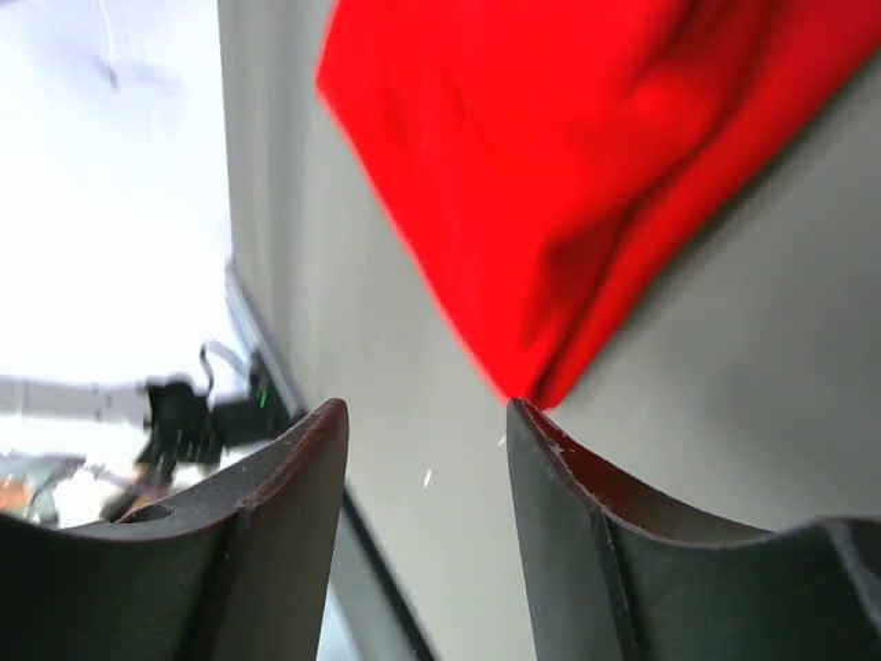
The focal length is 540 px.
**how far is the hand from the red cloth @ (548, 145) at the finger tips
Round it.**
0.08 meters

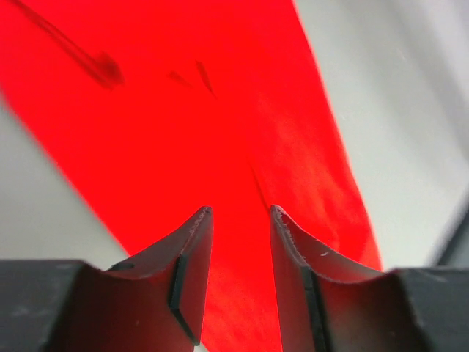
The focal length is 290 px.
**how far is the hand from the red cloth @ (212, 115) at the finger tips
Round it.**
0.10 meters

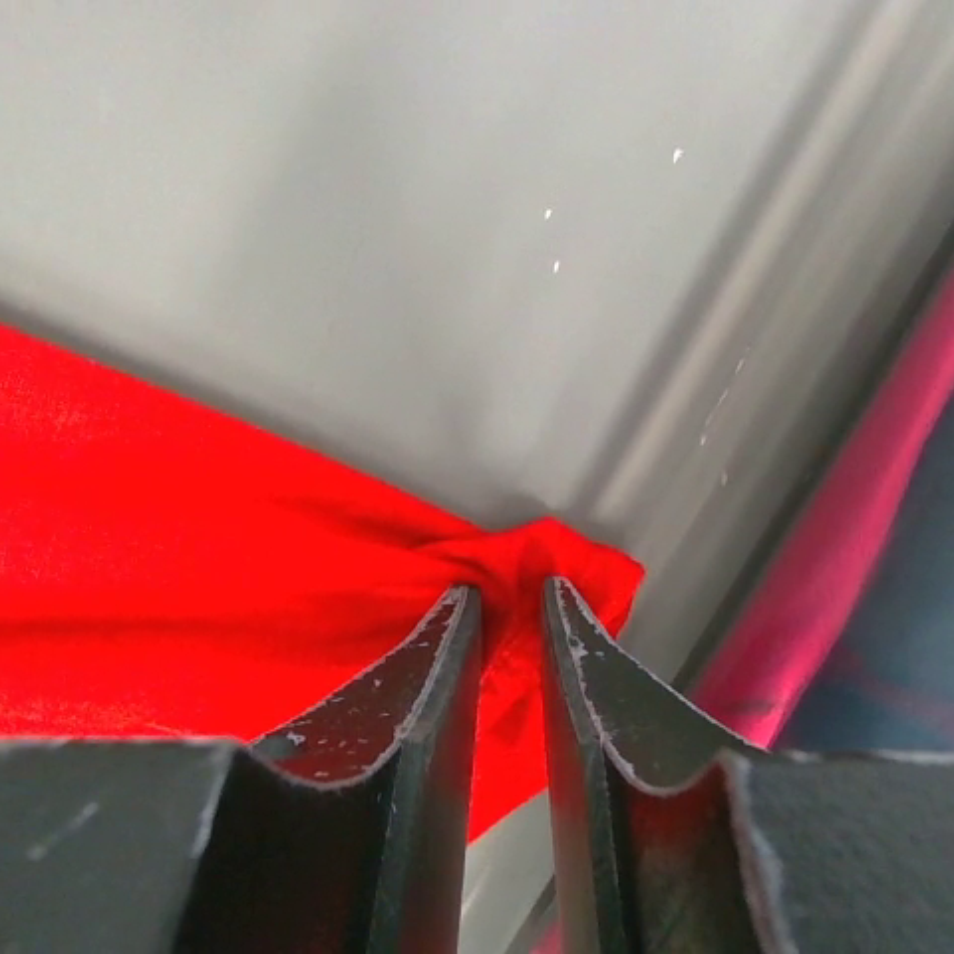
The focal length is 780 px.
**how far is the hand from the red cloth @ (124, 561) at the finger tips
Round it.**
0.07 meters

